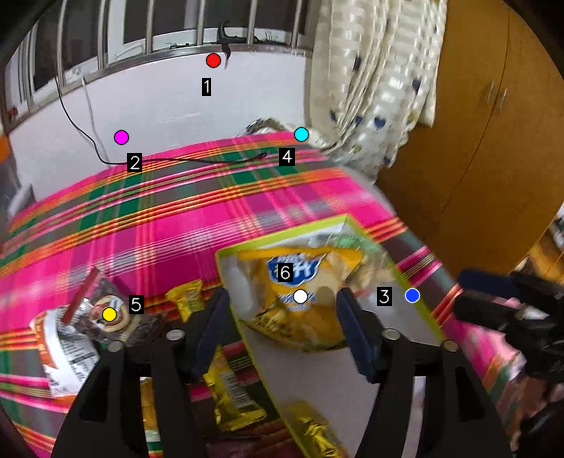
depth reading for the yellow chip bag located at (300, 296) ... 14.3 cm.
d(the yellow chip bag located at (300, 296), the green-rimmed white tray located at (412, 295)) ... 11.9 cm.
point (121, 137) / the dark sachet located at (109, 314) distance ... 56.0 cm.
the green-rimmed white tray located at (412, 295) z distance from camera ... 17.5 cm.
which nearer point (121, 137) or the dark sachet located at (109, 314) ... The dark sachet located at (109, 314).
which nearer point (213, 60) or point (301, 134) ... Point (213, 60).
